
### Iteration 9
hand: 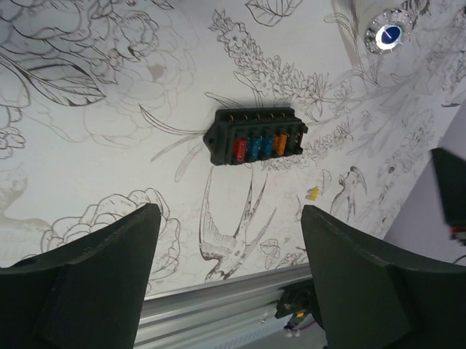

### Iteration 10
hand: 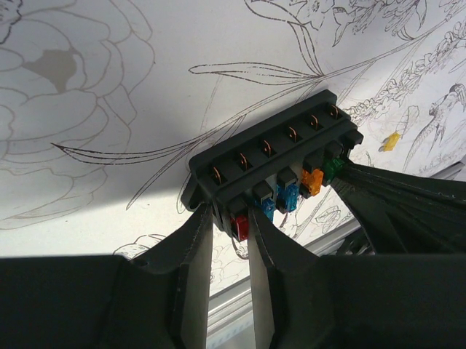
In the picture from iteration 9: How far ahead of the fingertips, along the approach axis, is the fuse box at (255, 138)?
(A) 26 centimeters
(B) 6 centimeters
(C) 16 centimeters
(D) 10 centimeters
(D)

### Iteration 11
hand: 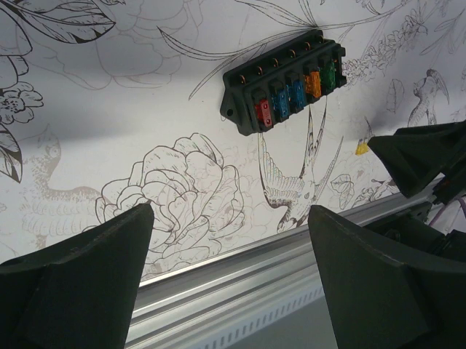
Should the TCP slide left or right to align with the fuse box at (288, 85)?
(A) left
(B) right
(B)

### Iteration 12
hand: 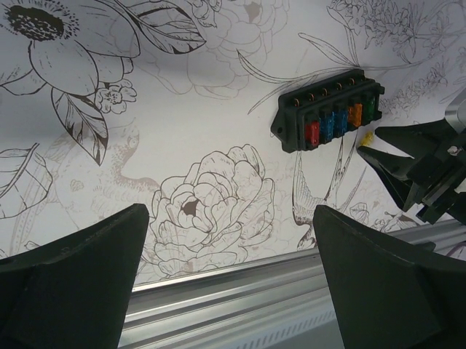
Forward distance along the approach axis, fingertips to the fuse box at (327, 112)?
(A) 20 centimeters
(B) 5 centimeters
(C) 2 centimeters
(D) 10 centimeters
(D)
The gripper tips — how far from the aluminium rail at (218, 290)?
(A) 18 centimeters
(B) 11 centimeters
(A)
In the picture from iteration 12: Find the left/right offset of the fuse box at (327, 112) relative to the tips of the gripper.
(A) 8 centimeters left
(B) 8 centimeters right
(B)
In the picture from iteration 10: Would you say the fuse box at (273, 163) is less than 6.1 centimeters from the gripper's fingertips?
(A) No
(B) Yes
(B)
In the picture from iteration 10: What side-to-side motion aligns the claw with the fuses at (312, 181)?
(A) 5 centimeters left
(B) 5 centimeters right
(B)
